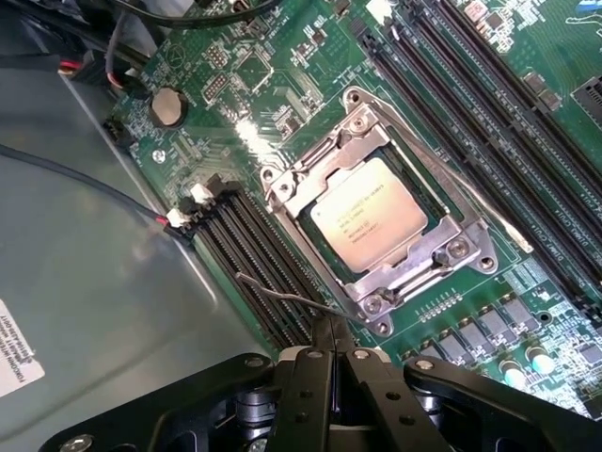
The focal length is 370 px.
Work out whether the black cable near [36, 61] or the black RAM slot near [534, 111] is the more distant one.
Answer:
The black cable
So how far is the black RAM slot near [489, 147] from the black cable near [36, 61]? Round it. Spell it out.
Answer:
Twenty centimetres
